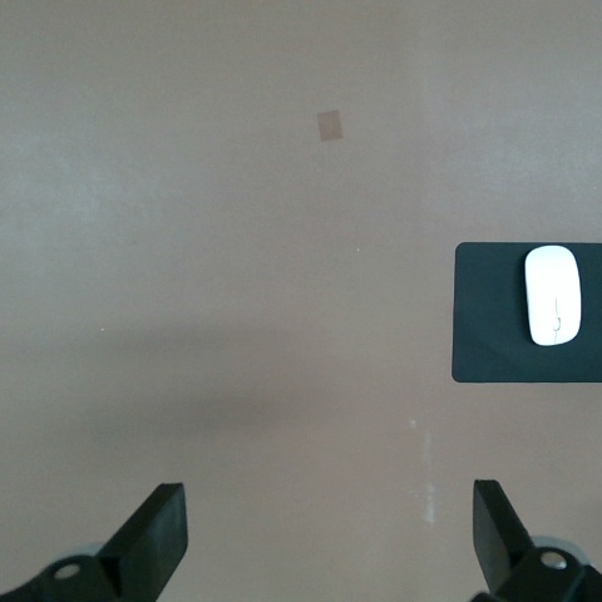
Up or down, going by the wrist camera, to point the end effector at the mouse at (552, 270)? Up
Is the mouse at (552, 270) right of the gripper or left of it? Right
How much reach is still needed along the approach axis to get level with the mouse at (552, 270)? 37.6 cm
